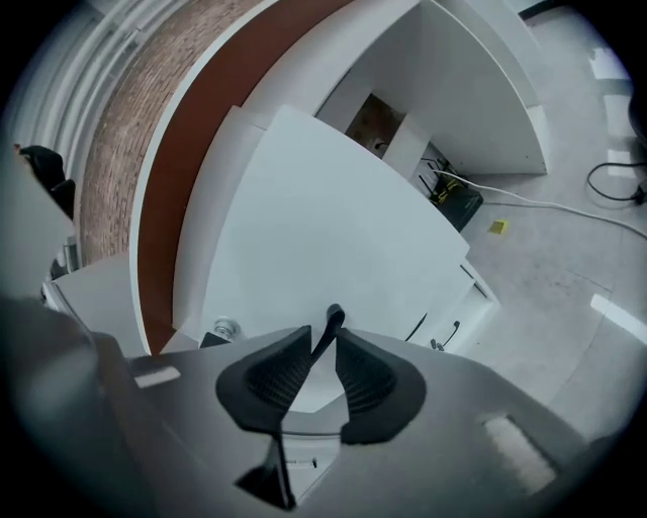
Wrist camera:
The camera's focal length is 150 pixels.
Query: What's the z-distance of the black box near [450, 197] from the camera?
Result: 22.8 in.
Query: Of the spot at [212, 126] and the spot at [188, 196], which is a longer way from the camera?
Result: The spot at [188, 196].
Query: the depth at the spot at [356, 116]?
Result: 20.7 in.
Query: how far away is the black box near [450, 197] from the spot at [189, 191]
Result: 34.8 in.
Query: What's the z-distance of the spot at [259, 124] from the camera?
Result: 4.5 in.
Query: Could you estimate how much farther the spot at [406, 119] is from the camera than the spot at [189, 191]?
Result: 14.0 in.
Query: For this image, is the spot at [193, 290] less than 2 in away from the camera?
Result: No.
